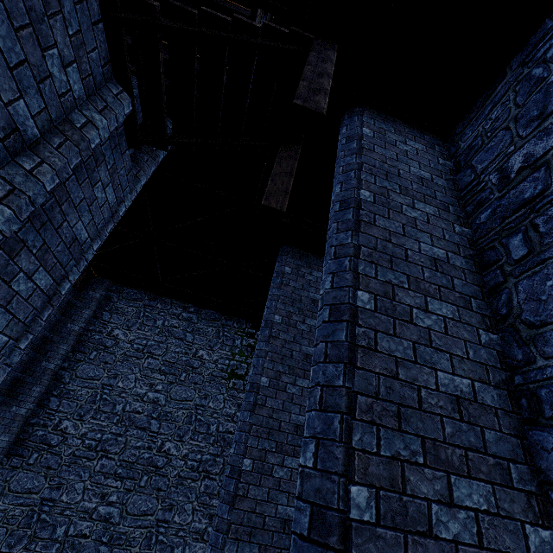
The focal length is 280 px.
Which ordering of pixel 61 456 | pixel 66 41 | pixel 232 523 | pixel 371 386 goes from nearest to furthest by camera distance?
pixel 371 386
pixel 66 41
pixel 232 523
pixel 61 456

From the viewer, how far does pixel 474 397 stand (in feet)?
7.77

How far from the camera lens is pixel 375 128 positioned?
4371mm

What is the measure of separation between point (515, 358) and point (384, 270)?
4.68ft

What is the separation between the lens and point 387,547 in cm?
167

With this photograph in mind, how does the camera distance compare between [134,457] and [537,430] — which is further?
[134,457]

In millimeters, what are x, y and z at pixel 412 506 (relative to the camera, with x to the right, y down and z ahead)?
(896, 1516, 1820)

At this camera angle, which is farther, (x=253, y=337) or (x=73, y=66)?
(x=253, y=337)

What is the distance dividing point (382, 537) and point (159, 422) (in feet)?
34.8

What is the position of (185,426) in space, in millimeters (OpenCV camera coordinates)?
(-3423, 5629, 10383)

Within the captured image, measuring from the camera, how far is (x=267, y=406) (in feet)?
18.7

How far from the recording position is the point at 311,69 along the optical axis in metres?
3.37

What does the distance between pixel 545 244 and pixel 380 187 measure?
69.2 inches

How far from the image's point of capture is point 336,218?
3.32 m

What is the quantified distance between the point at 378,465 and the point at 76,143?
3941mm

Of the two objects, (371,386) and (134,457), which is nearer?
(371,386)

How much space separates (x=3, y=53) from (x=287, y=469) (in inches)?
259

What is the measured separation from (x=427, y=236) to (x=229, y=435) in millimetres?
10471

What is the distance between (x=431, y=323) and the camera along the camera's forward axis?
265 centimetres

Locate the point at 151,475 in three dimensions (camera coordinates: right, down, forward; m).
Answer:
(-4.25, 6.79, 9.42)

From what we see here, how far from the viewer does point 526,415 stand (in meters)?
2.36

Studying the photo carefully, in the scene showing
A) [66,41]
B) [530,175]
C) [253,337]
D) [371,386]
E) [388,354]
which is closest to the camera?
[371,386]

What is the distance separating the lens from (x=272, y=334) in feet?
21.5
